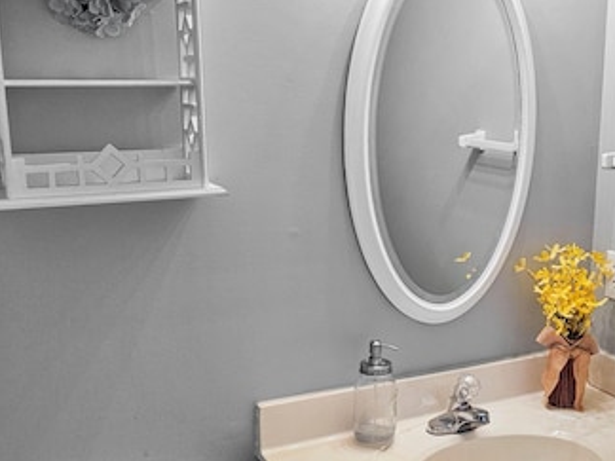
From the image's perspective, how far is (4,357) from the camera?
1449mm

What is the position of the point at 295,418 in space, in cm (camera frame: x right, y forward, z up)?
(-2, 164, -36)

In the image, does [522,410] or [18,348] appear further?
[522,410]

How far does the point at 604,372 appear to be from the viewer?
1862 mm

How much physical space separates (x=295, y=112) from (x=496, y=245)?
0.54m

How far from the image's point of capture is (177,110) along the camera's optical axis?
1.49 meters

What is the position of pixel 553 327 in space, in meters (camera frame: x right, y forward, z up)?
(0.52, 1.77, -0.20)

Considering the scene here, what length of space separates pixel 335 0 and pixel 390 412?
78 cm

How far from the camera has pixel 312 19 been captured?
156 cm

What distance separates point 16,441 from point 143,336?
0.87 ft

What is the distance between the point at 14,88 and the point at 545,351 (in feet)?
3.97

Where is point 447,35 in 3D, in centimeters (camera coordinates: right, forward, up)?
(28, 169, 38)

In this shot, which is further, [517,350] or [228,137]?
[517,350]

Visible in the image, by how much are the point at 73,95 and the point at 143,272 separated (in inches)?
12.3

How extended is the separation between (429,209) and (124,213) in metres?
0.60

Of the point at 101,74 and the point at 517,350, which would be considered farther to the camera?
the point at 517,350

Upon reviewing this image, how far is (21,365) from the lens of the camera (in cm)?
146

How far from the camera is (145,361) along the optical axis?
5.03 feet

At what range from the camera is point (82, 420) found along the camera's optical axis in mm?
1511

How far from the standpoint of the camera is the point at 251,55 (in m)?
1.53

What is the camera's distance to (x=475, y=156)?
1.76m
